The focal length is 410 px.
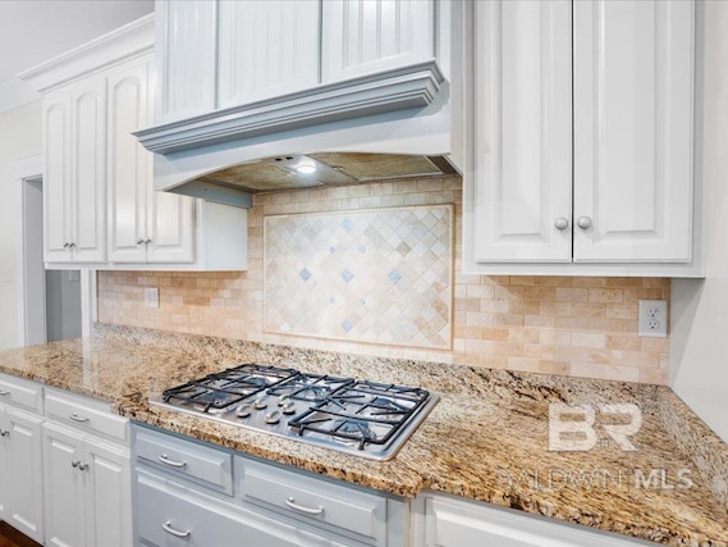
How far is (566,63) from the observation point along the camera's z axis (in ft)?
3.83

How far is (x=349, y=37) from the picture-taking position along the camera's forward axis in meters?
1.29

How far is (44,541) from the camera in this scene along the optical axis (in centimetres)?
188

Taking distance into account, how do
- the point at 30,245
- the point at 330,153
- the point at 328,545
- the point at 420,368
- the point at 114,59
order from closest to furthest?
the point at 328,545 < the point at 330,153 < the point at 420,368 < the point at 114,59 < the point at 30,245

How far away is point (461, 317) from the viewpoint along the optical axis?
1.61 m

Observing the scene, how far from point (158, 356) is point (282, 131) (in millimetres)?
1462

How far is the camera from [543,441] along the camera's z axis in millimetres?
1176

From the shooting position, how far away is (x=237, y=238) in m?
2.02

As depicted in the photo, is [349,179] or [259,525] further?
[349,179]

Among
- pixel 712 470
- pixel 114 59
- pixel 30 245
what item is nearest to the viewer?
pixel 712 470

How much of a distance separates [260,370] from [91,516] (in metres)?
0.87

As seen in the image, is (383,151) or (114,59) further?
(114,59)

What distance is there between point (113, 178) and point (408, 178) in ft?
5.04

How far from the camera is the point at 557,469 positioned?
1.02 meters

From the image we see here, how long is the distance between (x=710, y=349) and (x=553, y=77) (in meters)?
0.81

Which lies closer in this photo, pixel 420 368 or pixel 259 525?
pixel 259 525

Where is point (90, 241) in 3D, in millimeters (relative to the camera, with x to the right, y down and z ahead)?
(-1476, -173, 2207)

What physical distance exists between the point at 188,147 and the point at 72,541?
1.73 meters

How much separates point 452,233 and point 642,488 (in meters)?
0.97

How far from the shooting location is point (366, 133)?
1237 mm

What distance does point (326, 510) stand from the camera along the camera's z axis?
3.54 feet

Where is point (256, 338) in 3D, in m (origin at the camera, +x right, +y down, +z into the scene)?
(-0.54, 0.33, 2.07)

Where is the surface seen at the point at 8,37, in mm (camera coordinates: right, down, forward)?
(-2162, -1431, 2481)
